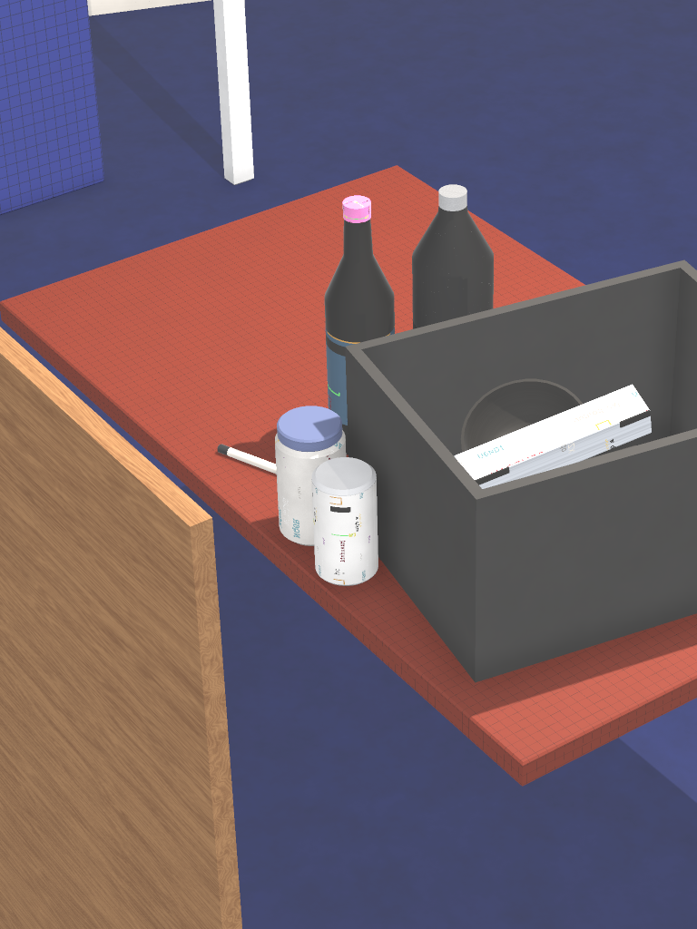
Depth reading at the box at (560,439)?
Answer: 2.31 meters.
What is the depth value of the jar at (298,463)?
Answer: 2.39 meters.
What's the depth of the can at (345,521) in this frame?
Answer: 2.35 meters.
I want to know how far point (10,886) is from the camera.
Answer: 2.53 meters.
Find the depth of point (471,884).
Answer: 2.89 meters.
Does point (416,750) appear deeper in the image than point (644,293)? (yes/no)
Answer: Yes.
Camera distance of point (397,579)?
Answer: 2.40 meters.
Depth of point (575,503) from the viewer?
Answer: 2.20 meters.
